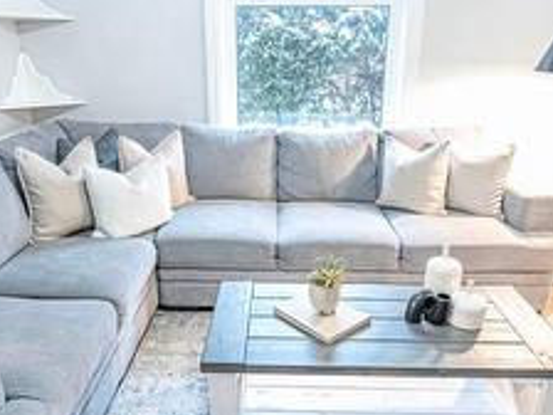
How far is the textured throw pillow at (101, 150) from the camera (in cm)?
295.1
